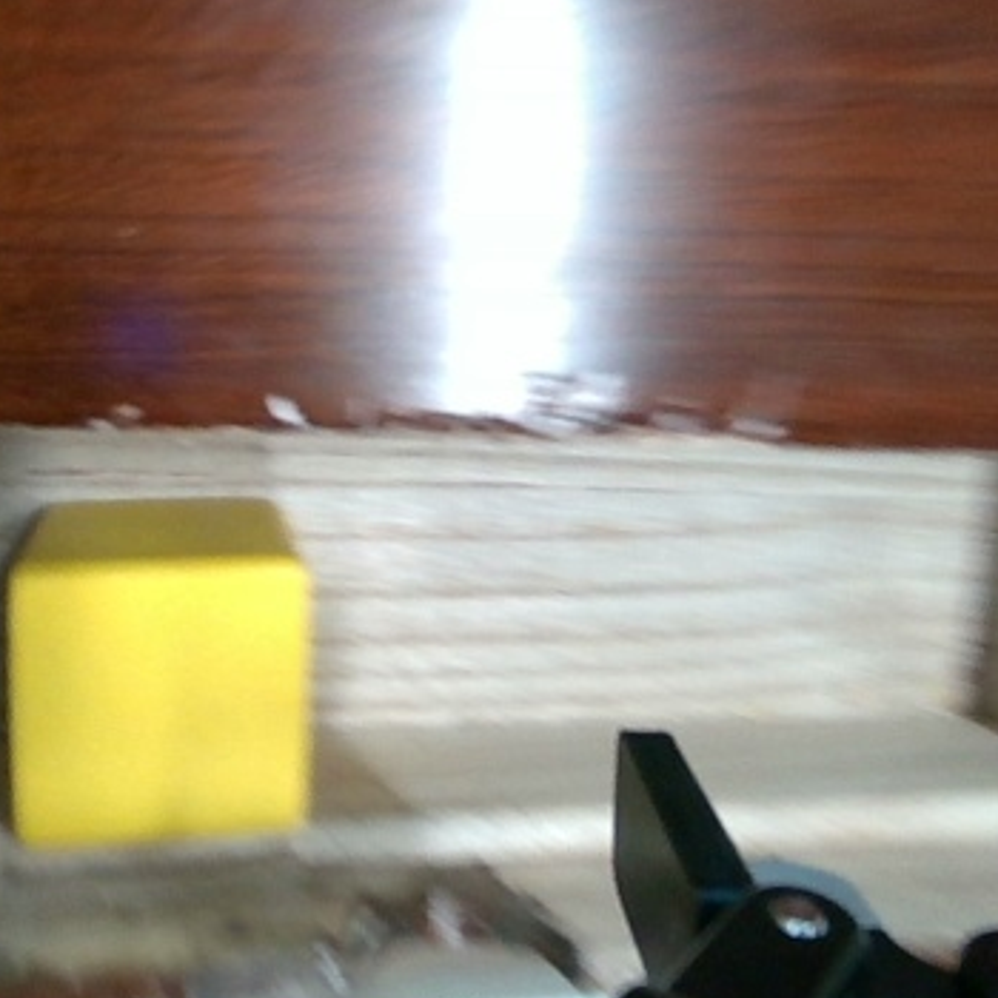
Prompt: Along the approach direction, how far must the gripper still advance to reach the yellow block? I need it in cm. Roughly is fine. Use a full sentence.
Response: Along where the gripper points, the separation between its tips and the yellow block is 2 centimeters.

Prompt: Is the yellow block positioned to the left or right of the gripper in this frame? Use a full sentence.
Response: Relative to my fingers, the yellow block is on my left.

